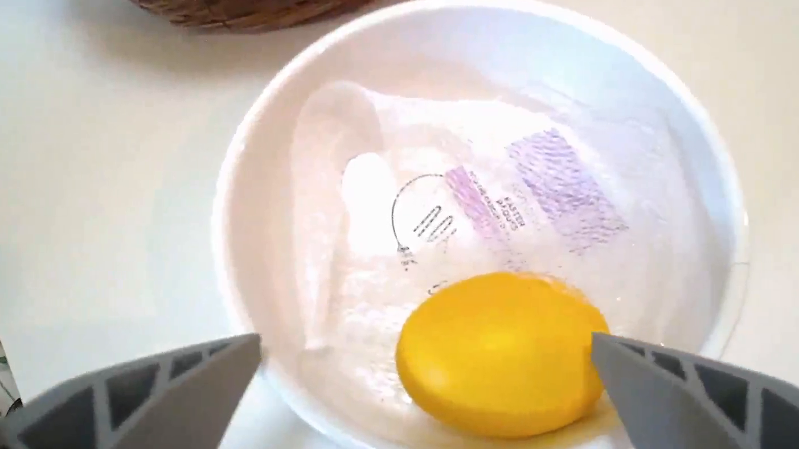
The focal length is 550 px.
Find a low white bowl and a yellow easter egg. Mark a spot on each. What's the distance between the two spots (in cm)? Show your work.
Low white bowl: at (514, 42), depth ≈ 17.7 cm
Yellow easter egg: at (494, 357), depth ≈ 12.5 cm
Offset across the image ≈ 8.7 cm
Depth offset = 17.7 - 12.5 = 5.2 cm
Total distance = sqrt(offset across the image^2 + depth offset^2) = sqrt(8.7^2 + 5.2^2) = 10.1 cm
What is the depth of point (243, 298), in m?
0.132
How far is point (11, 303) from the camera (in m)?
0.187
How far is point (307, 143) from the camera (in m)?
0.169
